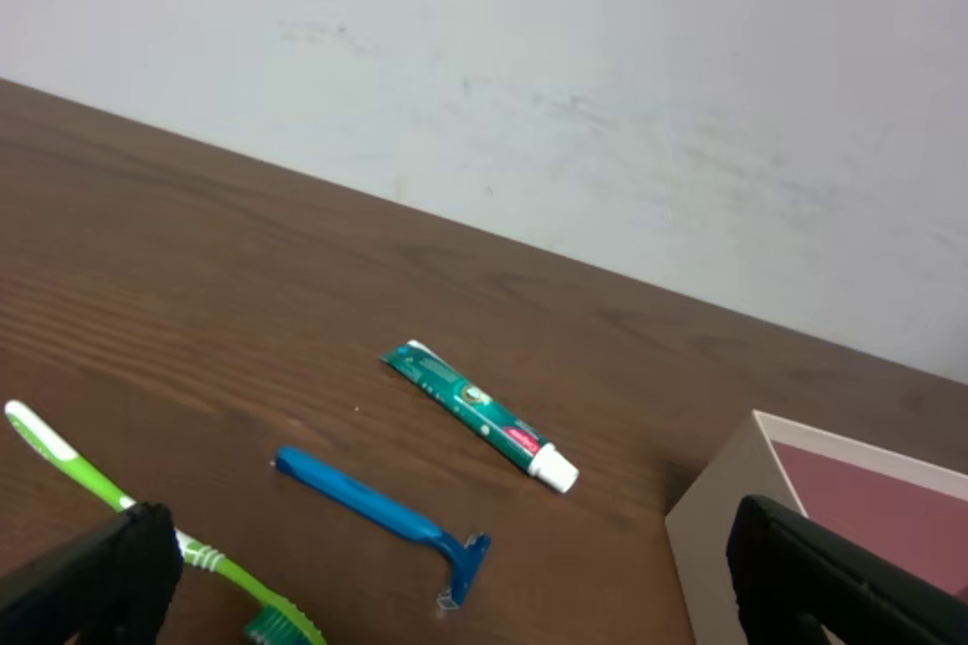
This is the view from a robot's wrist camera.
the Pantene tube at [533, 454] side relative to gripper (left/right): right
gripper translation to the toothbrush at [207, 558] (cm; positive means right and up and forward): [-9.9, -12.5, 10.6]
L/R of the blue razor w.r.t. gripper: left
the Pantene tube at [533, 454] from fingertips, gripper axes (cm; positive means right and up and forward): [5.4, -14.3, 19.9]
